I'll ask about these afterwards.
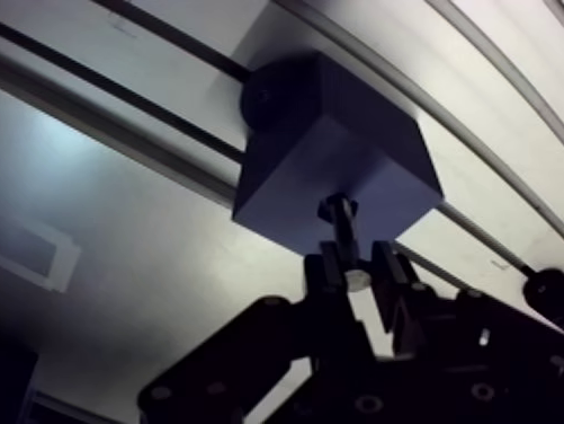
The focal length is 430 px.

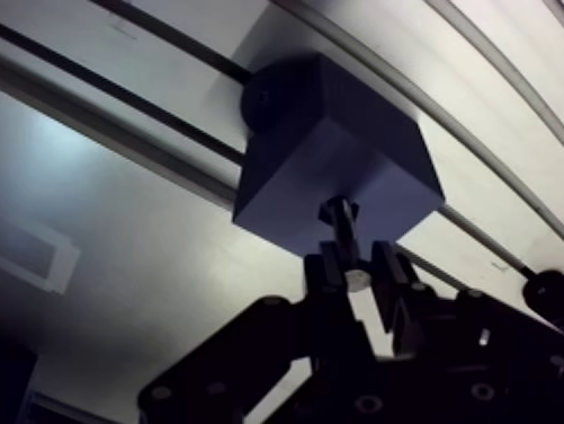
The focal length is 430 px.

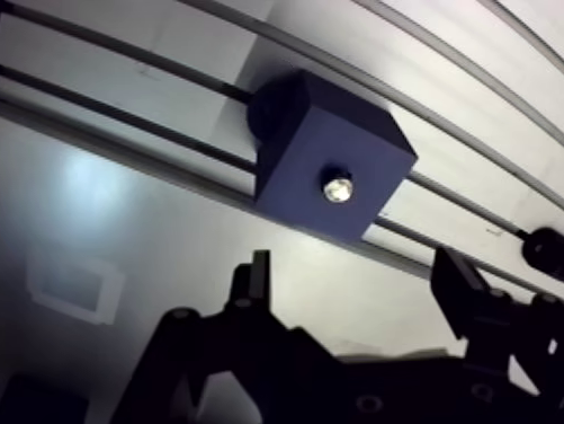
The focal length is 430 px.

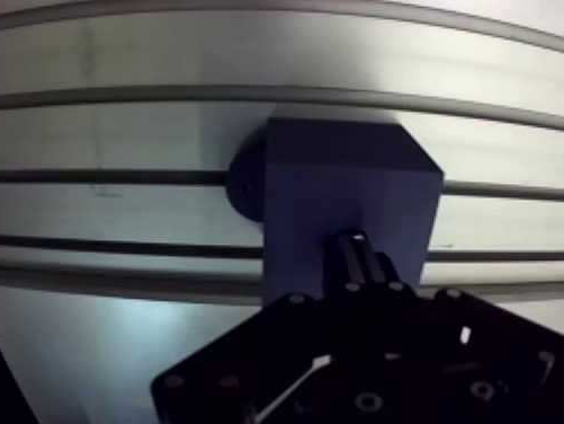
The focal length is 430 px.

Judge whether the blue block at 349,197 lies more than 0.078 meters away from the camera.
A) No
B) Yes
B
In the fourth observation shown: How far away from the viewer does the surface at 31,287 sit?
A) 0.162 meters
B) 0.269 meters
B
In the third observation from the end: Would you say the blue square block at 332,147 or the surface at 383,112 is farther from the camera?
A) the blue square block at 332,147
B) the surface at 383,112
B
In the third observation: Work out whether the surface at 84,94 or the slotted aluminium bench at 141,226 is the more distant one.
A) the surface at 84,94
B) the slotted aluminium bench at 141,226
B
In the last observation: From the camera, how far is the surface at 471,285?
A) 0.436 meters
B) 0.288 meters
B
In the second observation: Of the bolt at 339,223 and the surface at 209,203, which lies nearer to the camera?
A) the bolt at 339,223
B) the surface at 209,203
A
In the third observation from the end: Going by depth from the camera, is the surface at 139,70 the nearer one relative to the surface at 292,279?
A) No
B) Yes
B
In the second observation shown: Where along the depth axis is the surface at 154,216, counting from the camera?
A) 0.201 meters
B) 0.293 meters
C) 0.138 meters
B
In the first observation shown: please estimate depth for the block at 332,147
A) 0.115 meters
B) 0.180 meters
B
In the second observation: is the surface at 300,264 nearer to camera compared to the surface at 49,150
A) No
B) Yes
A
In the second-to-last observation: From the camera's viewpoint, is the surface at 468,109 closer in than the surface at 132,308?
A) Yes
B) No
A
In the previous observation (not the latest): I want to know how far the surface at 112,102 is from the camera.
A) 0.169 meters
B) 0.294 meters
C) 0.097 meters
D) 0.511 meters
B
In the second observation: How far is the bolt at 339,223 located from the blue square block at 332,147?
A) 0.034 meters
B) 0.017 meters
A
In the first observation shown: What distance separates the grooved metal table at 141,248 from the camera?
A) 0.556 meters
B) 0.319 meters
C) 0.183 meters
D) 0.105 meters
B
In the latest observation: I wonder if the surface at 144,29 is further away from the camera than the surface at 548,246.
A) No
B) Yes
A
